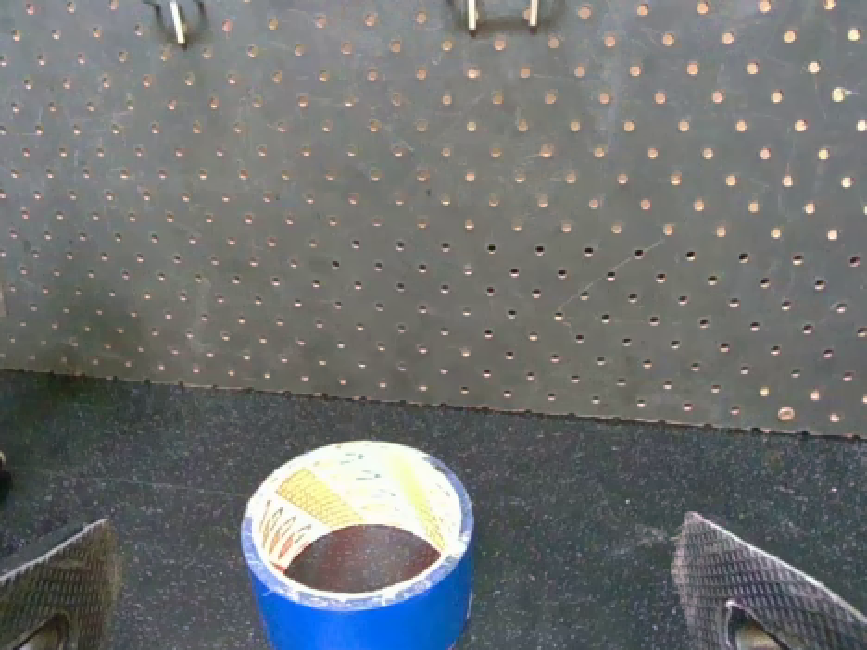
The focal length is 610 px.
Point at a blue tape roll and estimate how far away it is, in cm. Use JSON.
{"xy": [393, 626], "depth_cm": 21.9}
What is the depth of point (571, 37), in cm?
28.8
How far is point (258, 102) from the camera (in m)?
0.330
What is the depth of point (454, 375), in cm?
37.5
